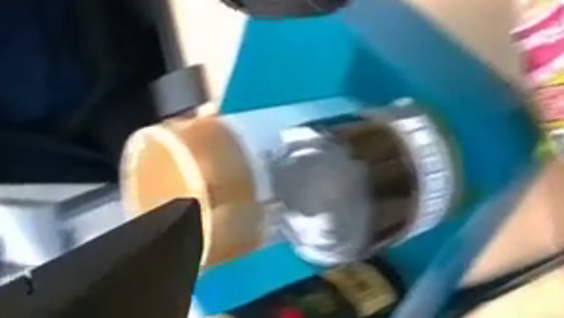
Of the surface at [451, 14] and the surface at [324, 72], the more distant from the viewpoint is the surface at [324, 72].
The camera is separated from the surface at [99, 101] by 34 inches.
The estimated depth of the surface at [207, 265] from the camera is 9 inches.
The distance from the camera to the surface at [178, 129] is 9 inches.
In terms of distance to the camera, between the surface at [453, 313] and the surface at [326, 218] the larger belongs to the surface at [453, 313].
